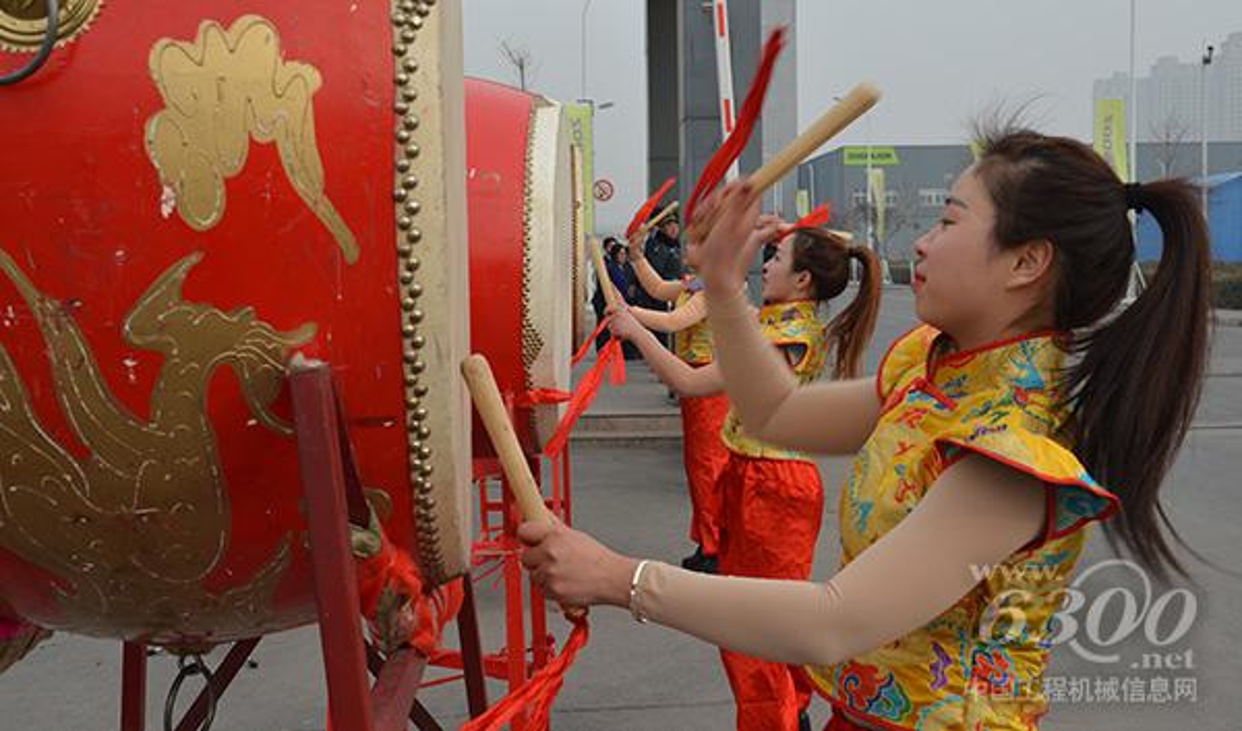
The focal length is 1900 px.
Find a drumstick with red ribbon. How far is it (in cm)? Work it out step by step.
Location: (506, 444)
Edge pixels: (470, 355), (576, 616)
Size in pixels = sqrt((576 - 470)**2 + (616 - 355)**2) = 282 px
Actual size ~ 37.1 cm
Distance from the camera = focal length * actual size / size in pixels = 1900 * 37.1 / 282 = 250.0 cm
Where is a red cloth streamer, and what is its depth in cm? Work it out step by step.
Location: (742, 125)
Edge pixels: (688, 222), (785, 32)
Size in pixels = sqrt((785 - 688)**2 + (222 - 32)**2) = 213 px
Actual size ~ 25.9 cm
Distance from the camera = focal length * actual size / size in pixels = 1900 * 25.9 / 213 = 231.0 cm
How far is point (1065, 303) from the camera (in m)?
2.604
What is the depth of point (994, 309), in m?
2.586
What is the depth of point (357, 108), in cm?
233.3
